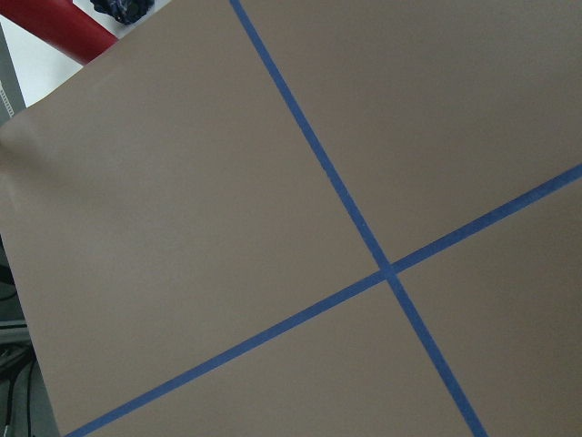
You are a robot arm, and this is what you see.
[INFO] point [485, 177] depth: 0.360 metres.
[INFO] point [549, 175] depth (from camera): 0.347 metres.
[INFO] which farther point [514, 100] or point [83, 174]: Point [83, 174].
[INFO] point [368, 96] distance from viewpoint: 0.393 metres.
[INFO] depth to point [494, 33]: 0.372 metres.
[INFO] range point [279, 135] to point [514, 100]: 0.209 metres.
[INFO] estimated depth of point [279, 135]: 0.410 metres.
